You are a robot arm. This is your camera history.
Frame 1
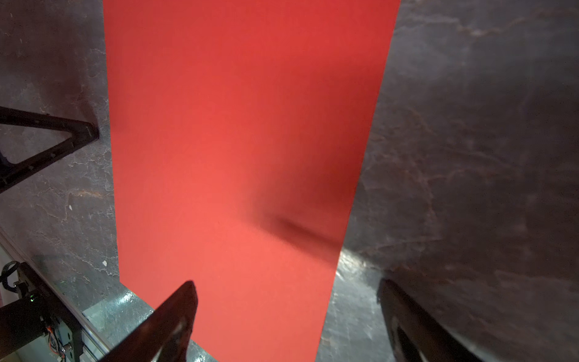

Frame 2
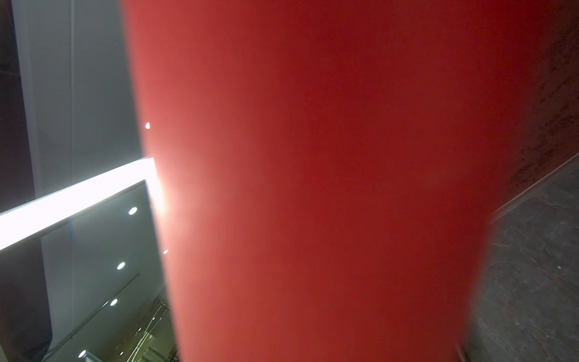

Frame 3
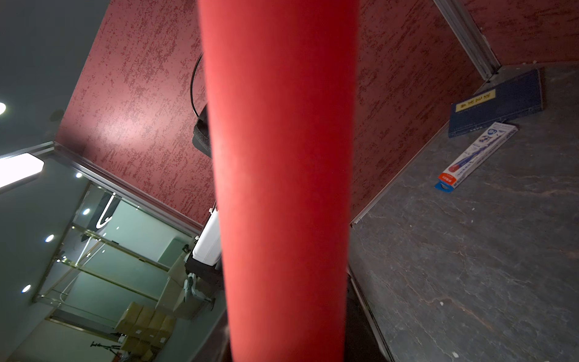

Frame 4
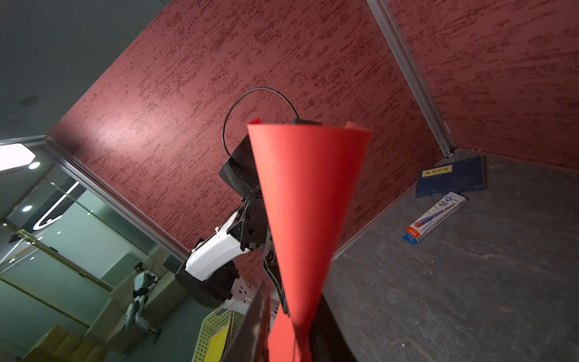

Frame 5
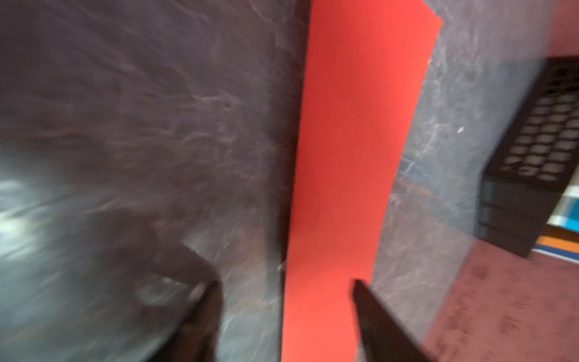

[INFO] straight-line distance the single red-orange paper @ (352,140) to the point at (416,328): 48 cm.
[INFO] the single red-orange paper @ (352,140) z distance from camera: 12 cm.
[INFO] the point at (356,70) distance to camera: 10 cm.
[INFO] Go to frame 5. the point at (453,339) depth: 52 cm.
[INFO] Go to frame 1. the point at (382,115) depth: 9 cm.
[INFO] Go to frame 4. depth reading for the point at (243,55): 62 cm.
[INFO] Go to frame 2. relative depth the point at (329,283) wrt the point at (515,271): -30 cm.
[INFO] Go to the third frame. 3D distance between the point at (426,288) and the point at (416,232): 13 cm.
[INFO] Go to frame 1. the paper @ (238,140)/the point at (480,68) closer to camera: The point at (480,68).
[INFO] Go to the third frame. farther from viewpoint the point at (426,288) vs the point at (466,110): The point at (466,110).
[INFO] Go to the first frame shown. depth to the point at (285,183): 11 cm.
